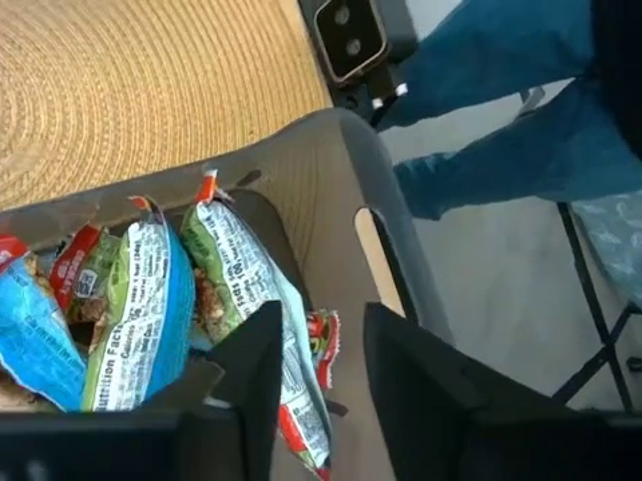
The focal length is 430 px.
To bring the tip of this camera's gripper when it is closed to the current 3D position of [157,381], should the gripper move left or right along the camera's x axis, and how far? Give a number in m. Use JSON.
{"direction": "left", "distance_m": 0.056}

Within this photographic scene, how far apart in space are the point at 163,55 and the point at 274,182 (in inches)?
3.28

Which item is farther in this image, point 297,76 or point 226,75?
point 297,76

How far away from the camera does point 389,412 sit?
8.7 cm

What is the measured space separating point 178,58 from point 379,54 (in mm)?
103

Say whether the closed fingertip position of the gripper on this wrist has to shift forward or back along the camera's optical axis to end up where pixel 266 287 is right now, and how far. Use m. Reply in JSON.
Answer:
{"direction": "forward", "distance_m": 0.055}

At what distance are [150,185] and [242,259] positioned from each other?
4.3 centimetres

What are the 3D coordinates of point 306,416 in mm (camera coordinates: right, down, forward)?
(-6, 66, 162)

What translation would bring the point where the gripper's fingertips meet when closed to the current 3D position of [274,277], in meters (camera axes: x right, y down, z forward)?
(-0.019, -0.006, 0.060)

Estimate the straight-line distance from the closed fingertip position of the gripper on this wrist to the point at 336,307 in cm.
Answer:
10.2

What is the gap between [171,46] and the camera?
21.2cm

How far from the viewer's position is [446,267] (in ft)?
4.804

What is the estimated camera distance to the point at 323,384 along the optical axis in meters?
0.189

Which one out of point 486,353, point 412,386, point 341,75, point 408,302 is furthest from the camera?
point 486,353

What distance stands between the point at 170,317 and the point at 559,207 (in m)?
2.014

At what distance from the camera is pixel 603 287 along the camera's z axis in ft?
6.480

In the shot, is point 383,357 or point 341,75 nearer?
point 383,357

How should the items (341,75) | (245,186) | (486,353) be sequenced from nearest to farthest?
(245,186)
(341,75)
(486,353)

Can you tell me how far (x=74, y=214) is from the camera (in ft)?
0.469

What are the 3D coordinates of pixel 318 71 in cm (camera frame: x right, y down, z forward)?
(-0.2, -10.1, 25.9)

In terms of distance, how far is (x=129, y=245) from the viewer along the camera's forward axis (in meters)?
0.147

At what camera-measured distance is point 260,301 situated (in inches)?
6.39

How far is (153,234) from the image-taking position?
5.88 inches

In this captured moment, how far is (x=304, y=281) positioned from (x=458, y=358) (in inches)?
6.13

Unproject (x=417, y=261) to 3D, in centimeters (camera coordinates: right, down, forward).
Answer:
(4.0, 0.9, 18.3)

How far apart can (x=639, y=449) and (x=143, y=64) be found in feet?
0.737

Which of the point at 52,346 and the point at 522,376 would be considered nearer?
the point at 52,346
